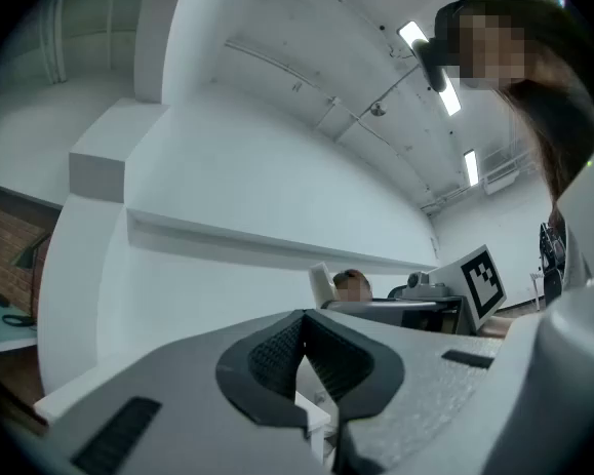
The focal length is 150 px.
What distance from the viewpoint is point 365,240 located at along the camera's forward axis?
1466 mm

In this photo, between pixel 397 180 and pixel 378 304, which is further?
pixel 397 180

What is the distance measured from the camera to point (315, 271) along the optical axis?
0.154 meters

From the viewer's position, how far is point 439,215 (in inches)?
143.93

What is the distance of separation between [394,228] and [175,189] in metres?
2.446

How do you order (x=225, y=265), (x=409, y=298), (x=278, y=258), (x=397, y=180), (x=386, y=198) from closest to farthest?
1. (x=409, y=298)
2. (x=225, y=265)
3. (x=278, y=258)
4. (x=386, y=198)
5. (x=397, y=180)

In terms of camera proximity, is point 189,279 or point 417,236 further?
point 417,236

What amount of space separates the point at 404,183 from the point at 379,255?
2.389 m

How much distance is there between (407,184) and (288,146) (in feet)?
9.511

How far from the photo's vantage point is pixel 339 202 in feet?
4.794

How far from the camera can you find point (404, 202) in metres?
2.836

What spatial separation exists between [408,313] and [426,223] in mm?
4763

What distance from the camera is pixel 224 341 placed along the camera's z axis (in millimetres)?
67

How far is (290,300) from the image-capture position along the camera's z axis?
3.350ft

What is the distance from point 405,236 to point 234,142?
101.87 inches

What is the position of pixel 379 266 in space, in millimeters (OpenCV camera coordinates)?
(983, 349, 1714)

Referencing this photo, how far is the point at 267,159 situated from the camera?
1160 mm

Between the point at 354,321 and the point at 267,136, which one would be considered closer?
the point at 354,321

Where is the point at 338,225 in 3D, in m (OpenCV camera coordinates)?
(0.356, -0.107, 1.315)

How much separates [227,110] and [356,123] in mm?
1609

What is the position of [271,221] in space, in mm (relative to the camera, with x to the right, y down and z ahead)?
(-164, -105, 975)

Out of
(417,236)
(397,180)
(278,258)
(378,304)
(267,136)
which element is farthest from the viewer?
(397,180)

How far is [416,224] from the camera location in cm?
277.7
